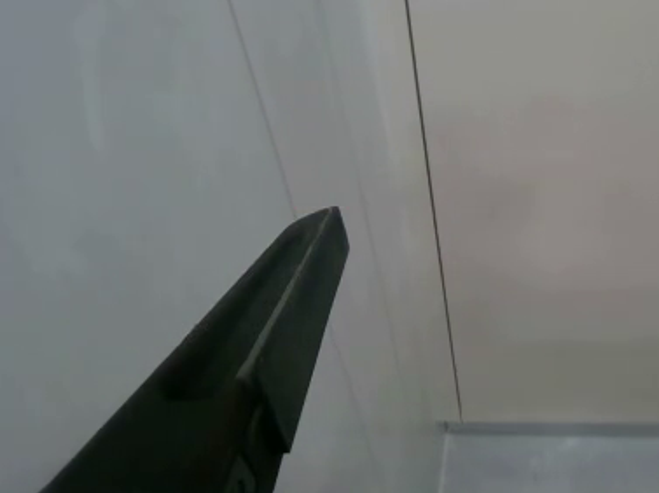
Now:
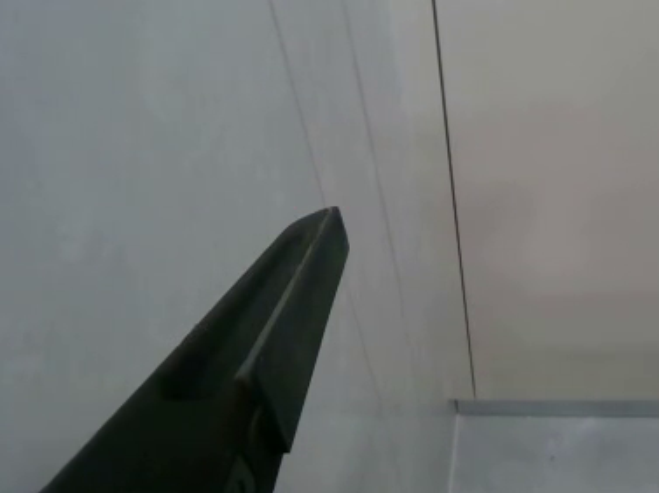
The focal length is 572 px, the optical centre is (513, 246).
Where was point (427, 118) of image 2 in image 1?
[412, 182]
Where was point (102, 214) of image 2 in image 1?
[144, 355]
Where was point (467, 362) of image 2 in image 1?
[456, 390]
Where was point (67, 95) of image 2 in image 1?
[121, 280]
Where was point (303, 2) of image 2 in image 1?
[295, 129]
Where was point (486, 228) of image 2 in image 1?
[469, 274]
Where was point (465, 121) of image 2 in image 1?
[446, 184]
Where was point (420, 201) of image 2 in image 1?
[408, 252]
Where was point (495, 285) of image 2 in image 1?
[479, 323]
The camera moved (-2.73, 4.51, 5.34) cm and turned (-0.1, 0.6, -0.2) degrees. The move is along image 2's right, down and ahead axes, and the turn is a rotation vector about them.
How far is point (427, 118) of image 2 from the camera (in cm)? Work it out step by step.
In image 1: (412, 182)
Lens distortion: small
With the camera's turn undone = (412, 182) rotated by (0.1, -0.6, 0.2) degrees = (406, 181)
Parallax in y = 181 - 118 = 63 px
Pixels from centre = 181 - 246 = -65 px
Depth = (focal length × move down - pixels from centre × move ahead) / parallax = (572 × 4.51 - (-65) × 5.34) / 63 = (2579.72 - (-347.1)) / 63 = 2926.82 / 63 = 46.5 cm
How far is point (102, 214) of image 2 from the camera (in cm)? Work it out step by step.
In image 1: (144, 355)
Lens distortion: small
With the camera's turn undone = (144, 355) rotated by (0.1, -0.6, 0.2) degrees = (135, 353)
Parallax in y = 353 - 214 = 139 px
Pixels from centre = 353 - 246 = 107 px
Depth = (focal length × move down - pixels from centre × move ahead) / parallax = (572 × 4.51 - 107 × 5.34) / 139 = (2579.72 - 571.38) / 139 = 2008.34 / 139 = 14.4 cm
